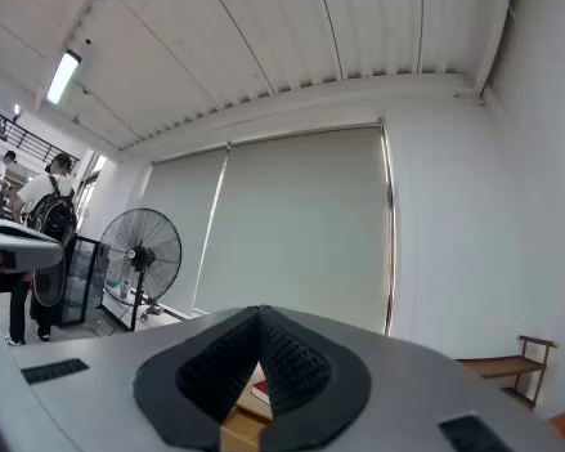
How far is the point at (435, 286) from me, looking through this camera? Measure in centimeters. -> 106.8
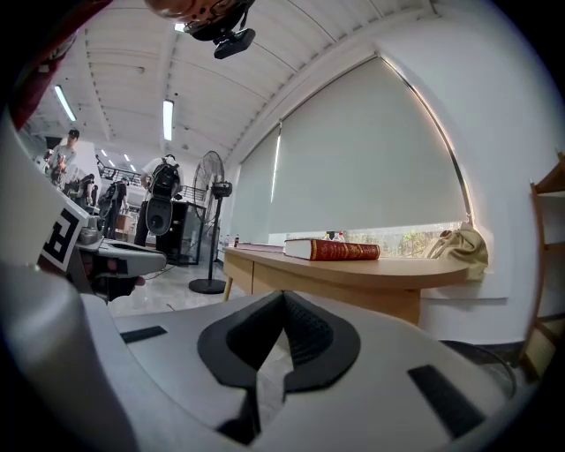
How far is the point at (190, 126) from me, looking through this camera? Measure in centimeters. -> 230.1
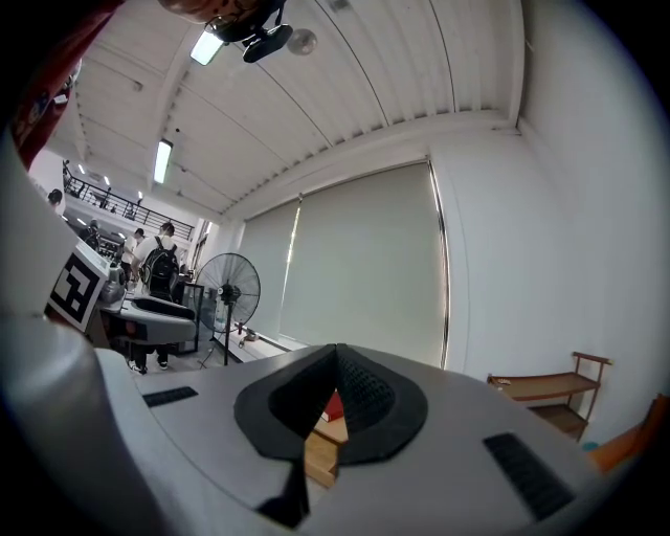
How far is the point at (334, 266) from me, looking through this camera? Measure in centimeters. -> 165.0
